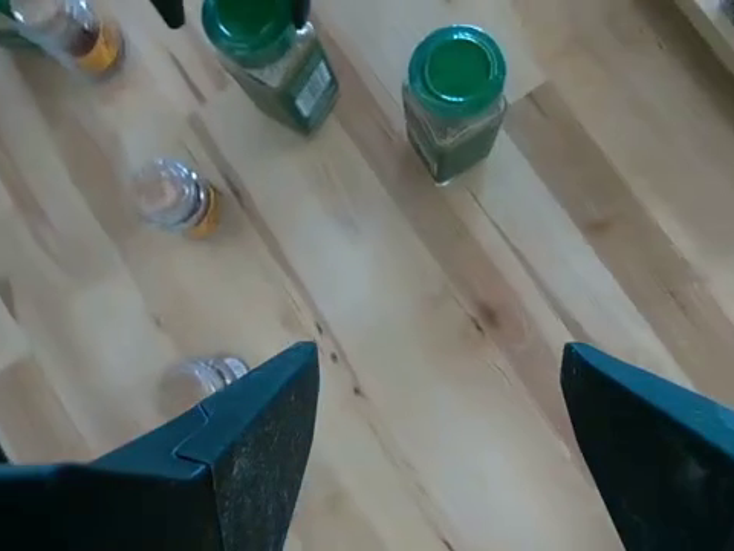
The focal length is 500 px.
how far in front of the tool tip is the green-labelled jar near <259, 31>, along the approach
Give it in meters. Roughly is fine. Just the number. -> 0.16
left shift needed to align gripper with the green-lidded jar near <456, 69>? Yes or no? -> No.
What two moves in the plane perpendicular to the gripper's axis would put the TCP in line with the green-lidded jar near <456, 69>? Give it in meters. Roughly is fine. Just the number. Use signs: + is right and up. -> 0.02, 0.07
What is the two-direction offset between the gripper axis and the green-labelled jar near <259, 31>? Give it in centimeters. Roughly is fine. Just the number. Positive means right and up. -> -8, 8
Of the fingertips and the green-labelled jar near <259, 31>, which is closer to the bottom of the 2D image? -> The fingertips.
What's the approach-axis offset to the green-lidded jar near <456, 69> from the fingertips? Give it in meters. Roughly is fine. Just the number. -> 0.15
